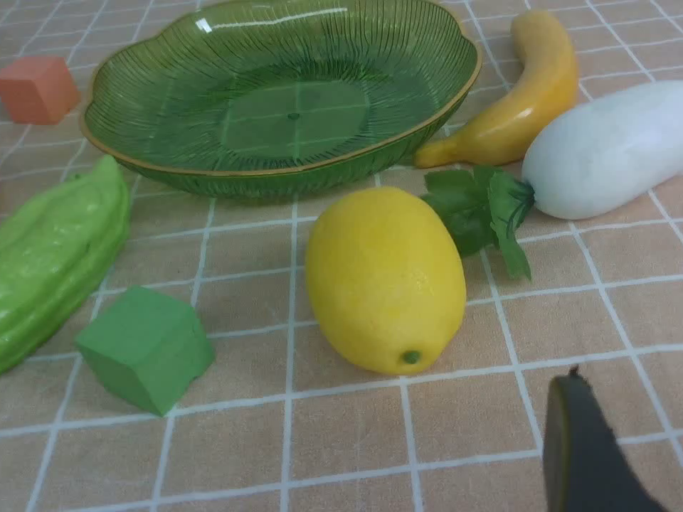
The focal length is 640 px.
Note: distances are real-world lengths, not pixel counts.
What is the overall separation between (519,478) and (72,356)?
8.09 inches

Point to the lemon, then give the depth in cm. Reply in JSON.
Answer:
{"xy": [384, 280], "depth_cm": 23.6}

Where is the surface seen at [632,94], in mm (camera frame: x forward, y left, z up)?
(321, -148, 82)

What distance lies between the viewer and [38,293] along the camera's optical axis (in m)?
0.296

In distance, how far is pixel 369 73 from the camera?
47.7 cm

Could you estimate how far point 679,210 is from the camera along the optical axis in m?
0.324

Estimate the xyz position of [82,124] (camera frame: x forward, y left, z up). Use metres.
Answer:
(0.389, 0.149, 0.076)

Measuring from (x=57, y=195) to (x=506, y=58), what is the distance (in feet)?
1.049

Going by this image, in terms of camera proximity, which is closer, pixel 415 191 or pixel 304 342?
pixel 304 342

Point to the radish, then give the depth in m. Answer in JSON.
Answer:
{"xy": [626, 145], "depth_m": 0.299}

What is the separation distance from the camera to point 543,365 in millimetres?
264

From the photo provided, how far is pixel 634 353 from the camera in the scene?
262 millimetres

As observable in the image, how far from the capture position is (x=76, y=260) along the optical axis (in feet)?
1.021

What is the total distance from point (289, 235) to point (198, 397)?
0.353 feet

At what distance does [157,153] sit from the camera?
1.384ft

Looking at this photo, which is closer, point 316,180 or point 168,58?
point 316,180

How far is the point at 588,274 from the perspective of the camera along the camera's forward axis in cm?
29.9

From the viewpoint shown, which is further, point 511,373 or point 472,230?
point 472,230

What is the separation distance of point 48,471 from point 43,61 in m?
0.328
